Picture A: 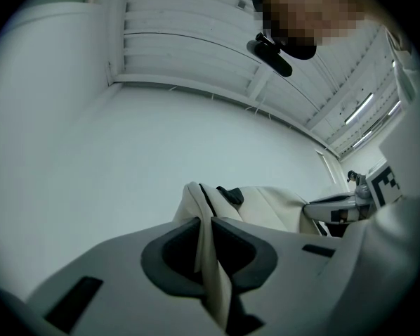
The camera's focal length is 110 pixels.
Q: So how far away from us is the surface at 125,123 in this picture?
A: 0.667 m
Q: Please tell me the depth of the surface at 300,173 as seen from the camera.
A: 1.149 m
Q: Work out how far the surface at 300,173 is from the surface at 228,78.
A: 1.558 m
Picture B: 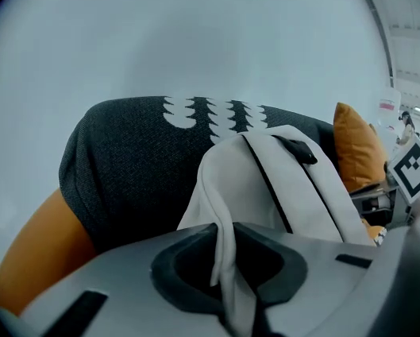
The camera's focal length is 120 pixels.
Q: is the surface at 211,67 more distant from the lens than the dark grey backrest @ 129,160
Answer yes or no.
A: yes
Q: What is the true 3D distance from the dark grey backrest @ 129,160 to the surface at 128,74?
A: 0.163 m
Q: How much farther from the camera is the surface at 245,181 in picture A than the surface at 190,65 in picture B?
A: 0.598 m
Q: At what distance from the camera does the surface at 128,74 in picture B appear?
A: 0.160 m
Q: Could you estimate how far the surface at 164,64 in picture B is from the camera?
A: 0.169 m
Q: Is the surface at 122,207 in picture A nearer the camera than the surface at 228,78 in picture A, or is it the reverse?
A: the surface at 122,207 in picture A
